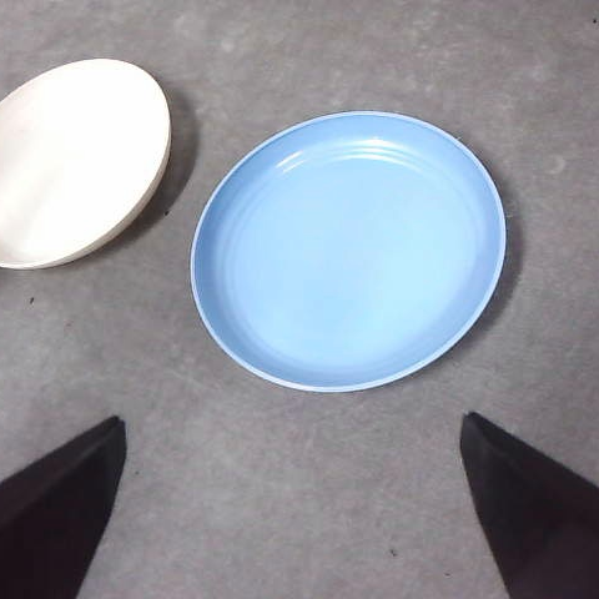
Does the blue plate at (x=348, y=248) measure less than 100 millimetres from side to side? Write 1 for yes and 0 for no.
0
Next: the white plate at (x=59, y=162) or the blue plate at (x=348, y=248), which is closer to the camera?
the blue plate
